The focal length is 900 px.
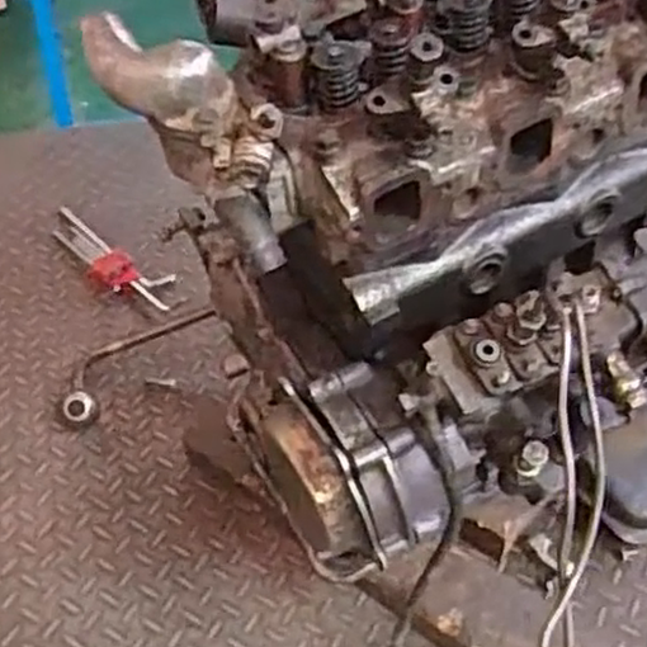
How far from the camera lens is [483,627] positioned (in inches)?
33.23

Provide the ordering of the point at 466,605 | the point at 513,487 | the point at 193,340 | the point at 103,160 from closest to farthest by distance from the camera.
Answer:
the point at 513,487 < the point at 466,605 < the point at 193,340 < the point at 103,160

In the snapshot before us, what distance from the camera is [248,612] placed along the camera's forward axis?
89.4cm

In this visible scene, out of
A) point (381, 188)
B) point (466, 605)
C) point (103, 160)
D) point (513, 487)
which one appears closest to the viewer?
point (381, 188)

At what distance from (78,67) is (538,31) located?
7.569ft

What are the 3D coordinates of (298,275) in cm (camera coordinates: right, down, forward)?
(-2.0, -3.8, 74.0)

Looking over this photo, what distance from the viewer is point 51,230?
1298 mm

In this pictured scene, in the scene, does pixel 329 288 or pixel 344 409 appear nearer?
pixel 344 409

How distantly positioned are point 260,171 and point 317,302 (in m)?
0.185

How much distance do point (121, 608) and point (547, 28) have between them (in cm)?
66.3

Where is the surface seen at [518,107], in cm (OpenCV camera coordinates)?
(13.3, -14.7, 61.9)

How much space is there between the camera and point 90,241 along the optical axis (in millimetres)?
1264

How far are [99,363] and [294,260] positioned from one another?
479mm

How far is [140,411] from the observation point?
106.8 cm

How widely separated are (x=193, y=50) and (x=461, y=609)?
0.572 m

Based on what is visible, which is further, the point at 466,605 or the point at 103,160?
the point at 103,160

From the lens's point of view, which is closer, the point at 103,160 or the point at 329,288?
the point at 329,288

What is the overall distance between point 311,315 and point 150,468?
34.7 centimetres

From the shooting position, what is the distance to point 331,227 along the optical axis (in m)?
0.608

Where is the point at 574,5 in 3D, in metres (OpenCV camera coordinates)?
(0.160, -0.202, 0.583)

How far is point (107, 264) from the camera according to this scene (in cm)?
122.3

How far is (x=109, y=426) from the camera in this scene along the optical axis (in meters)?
1.054

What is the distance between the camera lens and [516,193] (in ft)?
2.174
